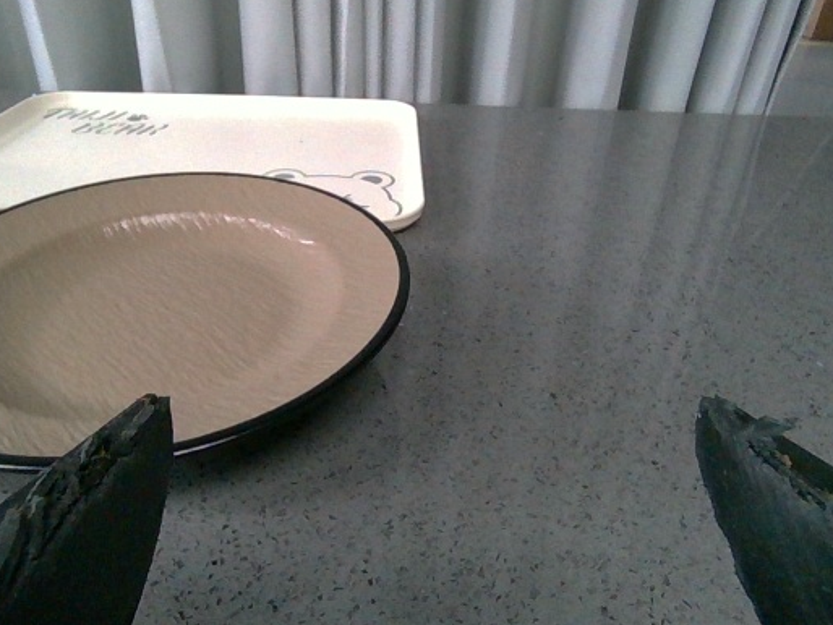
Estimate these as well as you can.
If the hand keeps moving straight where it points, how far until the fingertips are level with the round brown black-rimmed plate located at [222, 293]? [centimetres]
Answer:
Roughly 20.0cm ahead of the tips.
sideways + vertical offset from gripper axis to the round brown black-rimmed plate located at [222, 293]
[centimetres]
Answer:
To center the round brown black-rimmed plate located at [222, 293] on the tool axis, the gripper moves 8.2cm to the left and 10.4cm down.
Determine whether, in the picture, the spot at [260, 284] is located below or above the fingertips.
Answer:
In the picture, the spot at [260, 284] is above the fingertips.
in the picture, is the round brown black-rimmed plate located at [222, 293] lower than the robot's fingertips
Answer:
No.
